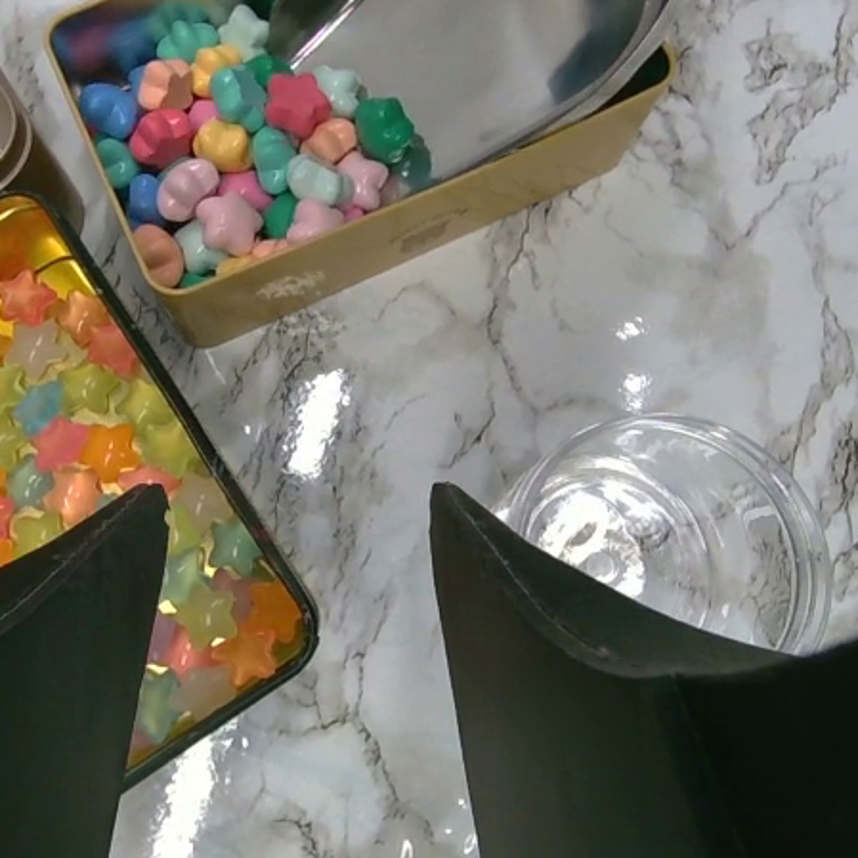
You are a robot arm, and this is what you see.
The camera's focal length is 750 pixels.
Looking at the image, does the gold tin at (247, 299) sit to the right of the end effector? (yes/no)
no
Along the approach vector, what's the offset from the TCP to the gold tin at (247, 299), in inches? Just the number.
4.2
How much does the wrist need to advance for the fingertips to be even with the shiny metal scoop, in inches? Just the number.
7.8
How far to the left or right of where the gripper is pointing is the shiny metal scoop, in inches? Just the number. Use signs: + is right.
2.8
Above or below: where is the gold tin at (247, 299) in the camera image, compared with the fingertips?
above
